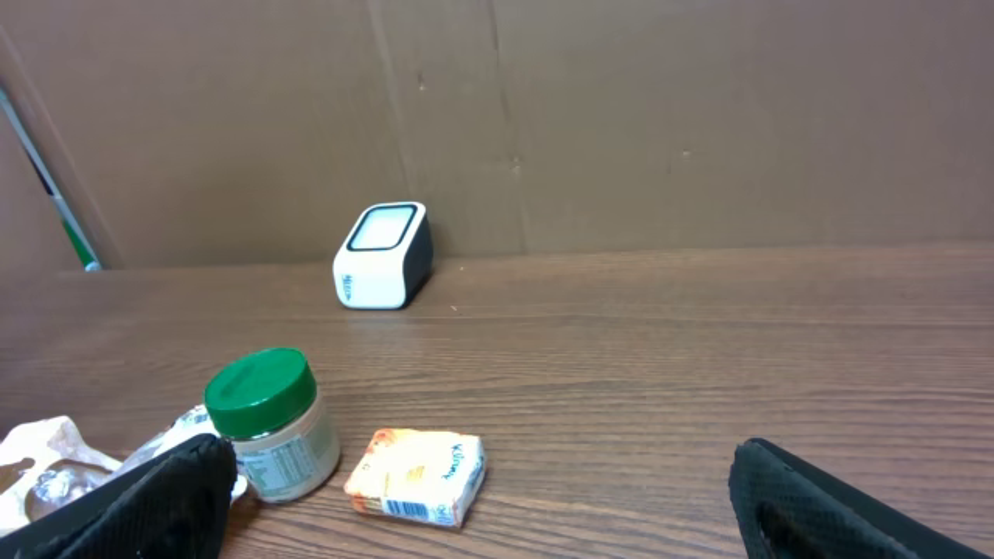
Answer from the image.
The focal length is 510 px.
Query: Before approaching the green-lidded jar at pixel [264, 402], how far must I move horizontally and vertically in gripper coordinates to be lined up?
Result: left 13.9 centimeters / down 12.5 centimeters
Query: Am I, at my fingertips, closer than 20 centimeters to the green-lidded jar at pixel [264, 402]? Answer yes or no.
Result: no
